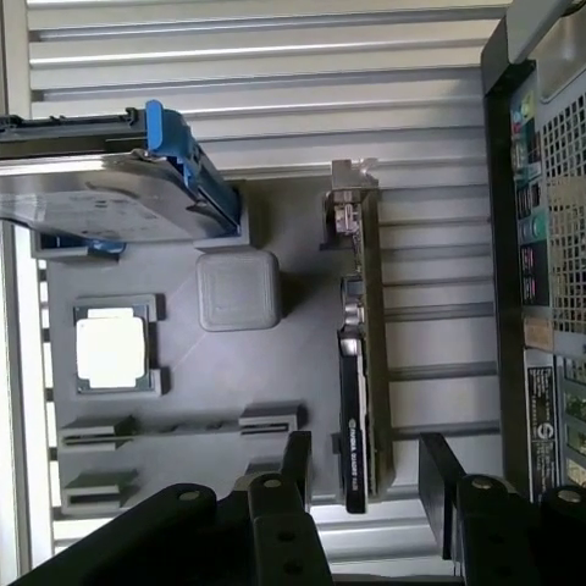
true width of the grey post at x=238, y=289 (centimetres): 2.9
the gpu at x=354, y=366 depth from viewpoint (centimetres): 23.8
camera-nearest of the grey post at x=238, y=289 and the square processor at x=111, y=349: grey post
